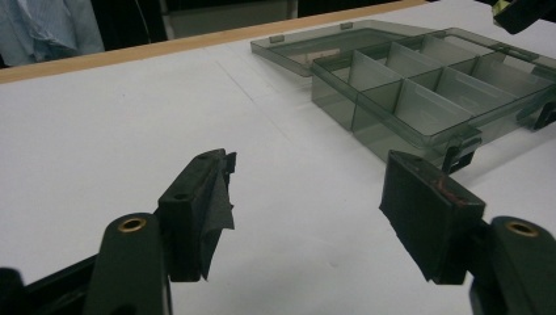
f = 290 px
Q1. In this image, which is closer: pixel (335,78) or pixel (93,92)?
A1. pixel (335,78)

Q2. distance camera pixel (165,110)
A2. 27 cm

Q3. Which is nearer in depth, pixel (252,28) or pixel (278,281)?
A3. pixel (278,281)

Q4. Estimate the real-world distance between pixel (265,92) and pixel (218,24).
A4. 153 cm

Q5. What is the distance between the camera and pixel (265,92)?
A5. 29 cm

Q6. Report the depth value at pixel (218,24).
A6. 161 cm

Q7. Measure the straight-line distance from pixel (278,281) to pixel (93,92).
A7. 27 cm

